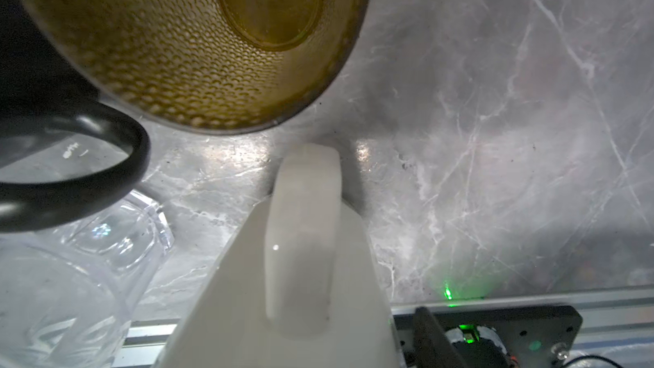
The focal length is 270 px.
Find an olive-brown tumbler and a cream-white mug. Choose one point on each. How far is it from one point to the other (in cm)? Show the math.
Olive-brown tumbler: at (198, 33), depth ≈ 10.4 cm
Cream-white mug: at (296, 266), depth ≈ 6.0 cm
Gap across the image ≈ 8.2 cm
Depth gap = 10.4 − 6.0 = 4.4 cm
Distance = √(gap across the image² + depth gap²) = √(8.2² + 4.4²) = 9.3 cm
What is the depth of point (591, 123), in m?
0.166
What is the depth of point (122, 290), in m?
0.182
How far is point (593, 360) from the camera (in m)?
0.261
